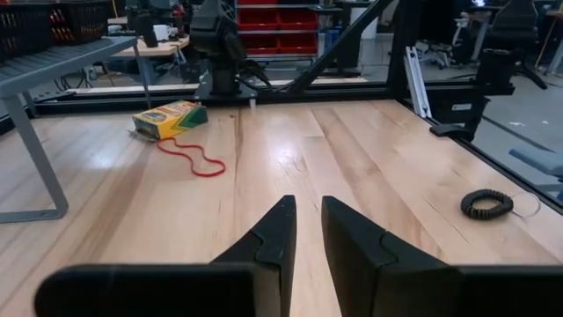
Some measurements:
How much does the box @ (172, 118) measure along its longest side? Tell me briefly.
close to 120 mm
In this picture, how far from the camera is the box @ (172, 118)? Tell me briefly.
Estimated at 453 mm.
